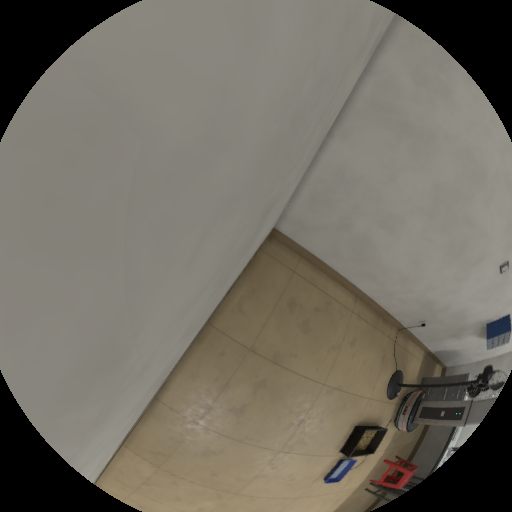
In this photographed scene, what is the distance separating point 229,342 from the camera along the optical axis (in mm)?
866

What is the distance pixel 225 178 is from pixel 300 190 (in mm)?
800

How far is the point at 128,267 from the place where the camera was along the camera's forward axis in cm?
7.6

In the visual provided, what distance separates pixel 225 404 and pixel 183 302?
2.994 feet

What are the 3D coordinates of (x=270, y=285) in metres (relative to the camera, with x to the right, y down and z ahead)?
(0.094, 0.190, 1.076)

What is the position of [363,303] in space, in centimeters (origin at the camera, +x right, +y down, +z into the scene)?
(91.4, 40.4, 119.5)

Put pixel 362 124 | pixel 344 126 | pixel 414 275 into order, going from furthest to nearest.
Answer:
pixel 414 275 > pixel 344 126 > pixel 362 124

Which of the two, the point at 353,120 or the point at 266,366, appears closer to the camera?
the point at 353,120

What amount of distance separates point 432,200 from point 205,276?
0.906 m

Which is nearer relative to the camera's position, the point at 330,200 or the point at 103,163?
the point at 103,163

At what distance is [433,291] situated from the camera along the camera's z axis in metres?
0.674

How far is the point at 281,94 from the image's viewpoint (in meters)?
0.090

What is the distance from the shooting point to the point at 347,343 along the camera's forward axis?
39.93 inches

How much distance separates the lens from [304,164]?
0.518 m

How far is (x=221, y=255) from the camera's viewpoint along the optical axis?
0.273m

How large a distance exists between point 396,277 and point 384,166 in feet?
2.396

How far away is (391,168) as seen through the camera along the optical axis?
467 mm

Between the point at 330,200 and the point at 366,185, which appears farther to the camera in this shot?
the point at 330,200

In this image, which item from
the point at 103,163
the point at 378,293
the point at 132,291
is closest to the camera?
the point at 103,163

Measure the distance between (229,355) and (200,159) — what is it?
0.980 m

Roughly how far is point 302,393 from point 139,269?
3.894ft

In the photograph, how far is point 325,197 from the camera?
2.533ft

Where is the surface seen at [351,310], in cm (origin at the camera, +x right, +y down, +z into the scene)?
(75.4, 43.1, 114.0)
